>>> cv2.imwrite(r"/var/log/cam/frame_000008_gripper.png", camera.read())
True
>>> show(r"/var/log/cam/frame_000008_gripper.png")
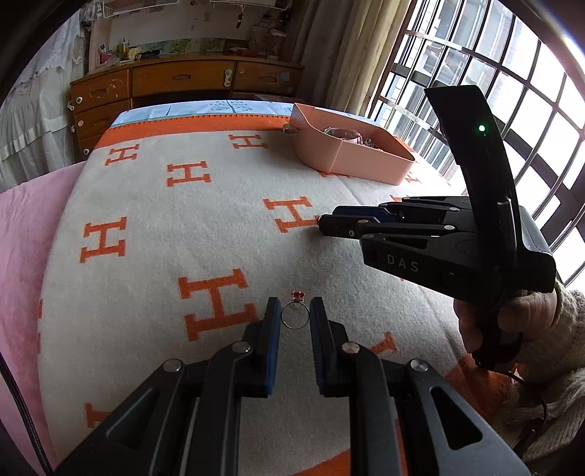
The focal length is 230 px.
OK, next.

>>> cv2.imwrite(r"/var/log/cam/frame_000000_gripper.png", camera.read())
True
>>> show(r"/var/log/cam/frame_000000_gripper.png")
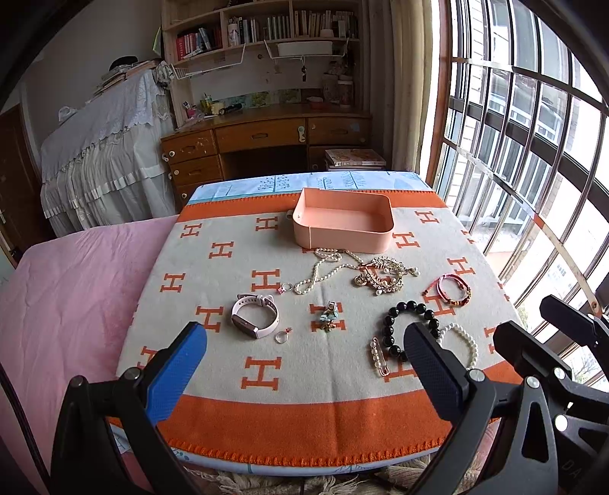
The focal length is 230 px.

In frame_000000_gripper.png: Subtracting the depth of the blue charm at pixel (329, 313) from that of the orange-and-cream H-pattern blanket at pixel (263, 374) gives -5 centimeters.
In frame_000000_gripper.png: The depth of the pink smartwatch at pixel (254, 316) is 31 centimeters.
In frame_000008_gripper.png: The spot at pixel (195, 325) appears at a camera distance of 12 centimeters.
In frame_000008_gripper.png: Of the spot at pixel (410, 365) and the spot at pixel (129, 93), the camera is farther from the spot at pixel (129, 93).
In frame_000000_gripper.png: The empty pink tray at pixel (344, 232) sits 37 centimeters from the camera.
